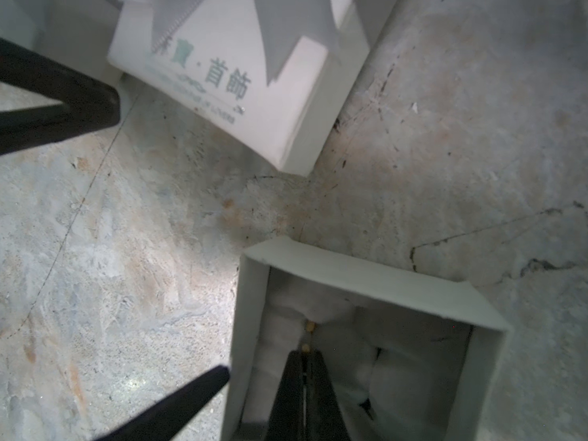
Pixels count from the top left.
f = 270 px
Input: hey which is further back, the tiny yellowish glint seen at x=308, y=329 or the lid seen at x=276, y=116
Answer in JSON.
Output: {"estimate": "tiny yellowish glint"}
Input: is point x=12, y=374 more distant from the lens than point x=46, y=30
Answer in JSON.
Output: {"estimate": true}
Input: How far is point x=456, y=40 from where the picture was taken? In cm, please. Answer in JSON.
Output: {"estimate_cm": 8.9}
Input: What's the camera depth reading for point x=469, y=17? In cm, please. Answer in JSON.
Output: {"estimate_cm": 8.7}
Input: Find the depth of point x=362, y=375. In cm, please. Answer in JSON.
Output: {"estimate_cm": 9.4}
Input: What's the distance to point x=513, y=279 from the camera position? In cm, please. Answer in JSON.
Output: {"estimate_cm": 9.0}
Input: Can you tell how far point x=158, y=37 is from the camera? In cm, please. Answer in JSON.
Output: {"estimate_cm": 8.1}
